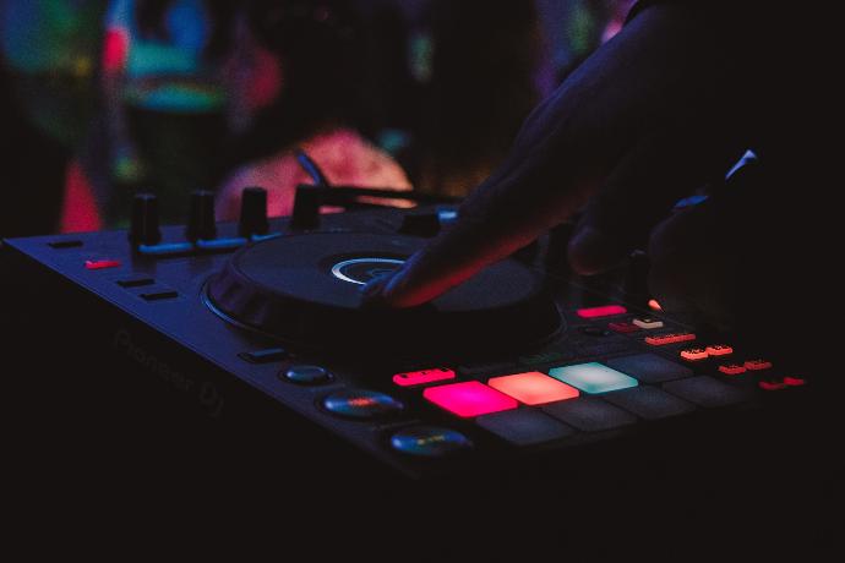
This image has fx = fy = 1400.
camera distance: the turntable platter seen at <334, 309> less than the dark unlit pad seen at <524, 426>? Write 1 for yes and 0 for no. 0
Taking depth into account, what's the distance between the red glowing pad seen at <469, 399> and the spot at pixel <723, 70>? 152 millimetres.
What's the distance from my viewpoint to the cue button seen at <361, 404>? 501 millimetres.
